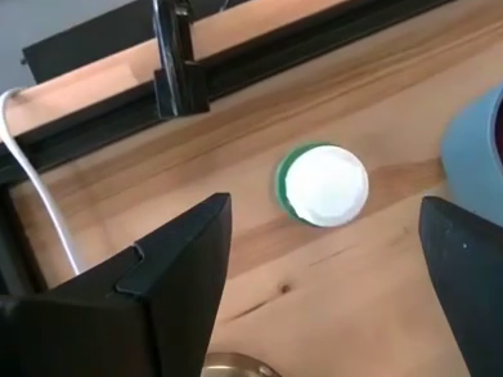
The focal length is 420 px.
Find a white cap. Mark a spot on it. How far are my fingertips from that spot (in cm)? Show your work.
Where the fingertips would meet: at (329, 221), depth ~ 11.0 cm
White cap: at (322, 183), depth ~ 13.4 cm
Ahead = object depth - fingertip depth = 13.4 - 11.0 = 2.4 cm
Right of the fingertips ~ 0.0 cm
Down from the fingertips ~ -0.8 cm
Distance = sqrt(ahead**2 + right**2 + down**2) = sqrt(2.4**2 + 0.0**2 + (-0.8)**2) = 2.5 cm
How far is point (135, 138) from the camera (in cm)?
23.1
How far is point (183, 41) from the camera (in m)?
0.207
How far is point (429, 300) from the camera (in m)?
0.236
